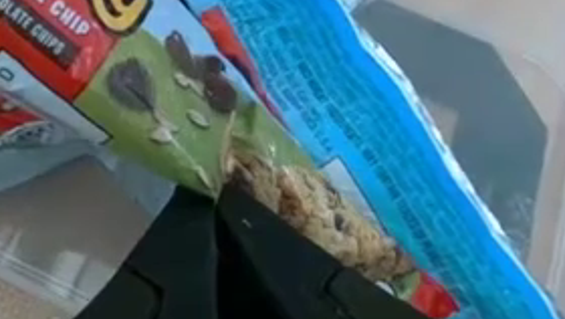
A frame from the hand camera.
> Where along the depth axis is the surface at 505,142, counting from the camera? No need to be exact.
8 inches.
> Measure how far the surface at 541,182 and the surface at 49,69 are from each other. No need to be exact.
6 inches.
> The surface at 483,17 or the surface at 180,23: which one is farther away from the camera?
The surface at 483,17.
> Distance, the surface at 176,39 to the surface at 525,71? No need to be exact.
5 inches.
